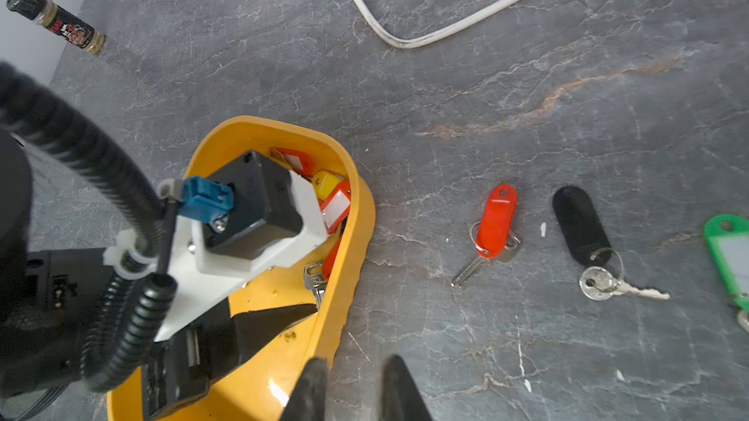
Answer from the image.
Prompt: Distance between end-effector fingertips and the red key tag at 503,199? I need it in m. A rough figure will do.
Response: 0.17

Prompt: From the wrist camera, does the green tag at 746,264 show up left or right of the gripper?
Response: right

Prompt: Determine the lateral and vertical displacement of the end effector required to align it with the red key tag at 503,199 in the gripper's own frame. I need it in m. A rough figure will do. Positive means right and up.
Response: 0.10, -0.03

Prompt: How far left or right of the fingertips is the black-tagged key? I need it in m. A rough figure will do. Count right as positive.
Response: 0.14

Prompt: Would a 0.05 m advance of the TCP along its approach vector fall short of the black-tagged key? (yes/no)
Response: yes

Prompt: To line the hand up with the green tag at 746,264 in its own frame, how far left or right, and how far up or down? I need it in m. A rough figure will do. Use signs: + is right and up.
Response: 0.21, -0.03

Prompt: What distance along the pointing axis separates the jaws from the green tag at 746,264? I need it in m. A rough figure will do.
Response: 0.08

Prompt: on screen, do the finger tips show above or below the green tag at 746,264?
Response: below

